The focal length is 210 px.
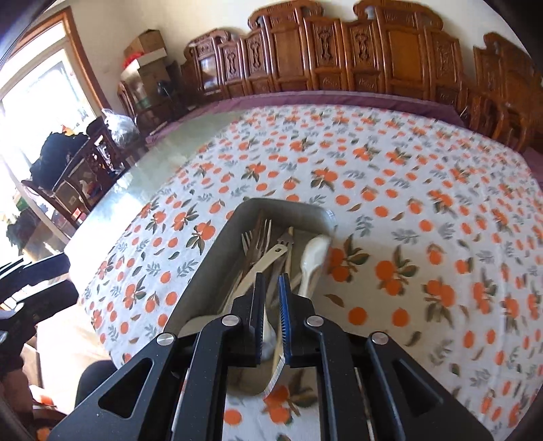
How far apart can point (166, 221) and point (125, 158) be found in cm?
140.0

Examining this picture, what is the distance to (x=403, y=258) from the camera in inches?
8.48

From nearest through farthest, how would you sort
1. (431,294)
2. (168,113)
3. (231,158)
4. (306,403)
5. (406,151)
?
(306,403), (431,294), (406,151), (231,158), (168,113)

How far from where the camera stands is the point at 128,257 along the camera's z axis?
0.340 metres

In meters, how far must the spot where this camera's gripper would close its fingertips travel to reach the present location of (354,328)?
0.121

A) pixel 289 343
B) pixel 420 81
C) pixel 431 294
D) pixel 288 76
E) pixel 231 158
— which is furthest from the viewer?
pixel 288 76

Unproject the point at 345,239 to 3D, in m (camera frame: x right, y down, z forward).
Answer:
(0.096, 0.013, 0.255)

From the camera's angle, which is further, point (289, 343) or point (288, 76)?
point (288, 76)

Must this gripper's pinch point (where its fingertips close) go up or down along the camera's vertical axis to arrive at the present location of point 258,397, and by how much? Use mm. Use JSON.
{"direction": "down", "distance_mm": 133}

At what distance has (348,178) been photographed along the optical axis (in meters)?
0.324

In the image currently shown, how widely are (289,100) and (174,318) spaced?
3.818 ft

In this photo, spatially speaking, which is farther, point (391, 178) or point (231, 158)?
point (231, 158)

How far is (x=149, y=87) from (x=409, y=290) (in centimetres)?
209.0

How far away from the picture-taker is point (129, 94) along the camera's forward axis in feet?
4.090

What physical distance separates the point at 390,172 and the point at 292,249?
0.732 ft

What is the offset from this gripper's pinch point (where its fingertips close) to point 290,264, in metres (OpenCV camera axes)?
(0.023, 0.006, 0.119)

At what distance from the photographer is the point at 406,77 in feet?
2.361

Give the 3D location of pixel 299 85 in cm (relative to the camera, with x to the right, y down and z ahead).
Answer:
(18.3, -90.2, 108.4)

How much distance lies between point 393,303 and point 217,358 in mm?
202

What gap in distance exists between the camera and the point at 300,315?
8.5 centimetres

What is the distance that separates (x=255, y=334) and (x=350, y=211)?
249 millimetres

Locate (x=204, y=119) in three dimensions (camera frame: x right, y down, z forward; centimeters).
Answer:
(-27.4, -45.5, 75.9)

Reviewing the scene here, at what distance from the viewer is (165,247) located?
0.328 meters

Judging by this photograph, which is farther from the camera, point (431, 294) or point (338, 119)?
point (338, 119)

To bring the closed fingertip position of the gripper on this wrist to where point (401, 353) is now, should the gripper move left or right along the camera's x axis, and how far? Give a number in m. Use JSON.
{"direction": "right", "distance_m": 0.046}

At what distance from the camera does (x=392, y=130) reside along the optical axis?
398 millimetres

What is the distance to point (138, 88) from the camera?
49.73 inches
